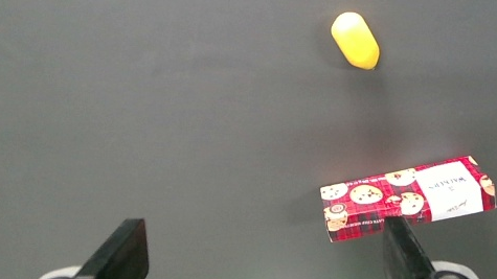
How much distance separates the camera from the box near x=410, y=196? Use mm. 568
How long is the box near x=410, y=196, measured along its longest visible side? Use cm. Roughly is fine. 24
